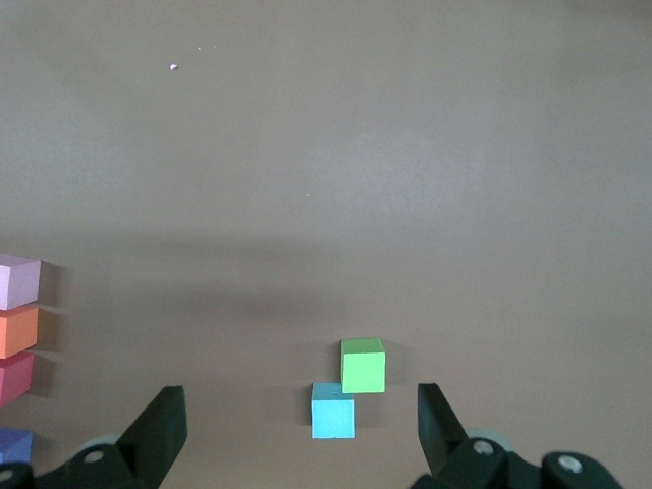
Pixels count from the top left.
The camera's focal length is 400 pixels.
Input: How much should the claw move across and up or down to aim at the light blue cube at <333, 420>?
Output: Slide 22 mm to the right and 237 mm down.
Input: If the end effector travels 180 mm straight along where it's pointed, does it stop short of the light blue cube at <333, 420>?
Output: Yes
Input: Tell me the sideways offset of the green cube at <363, 356> relative to the end effector.
Output: From here, 64 mm to the right.
Input: If the end effector travels 900 mm straight along where it's pointed, does it stop short of the green cube at <363, 356>?
Output: No
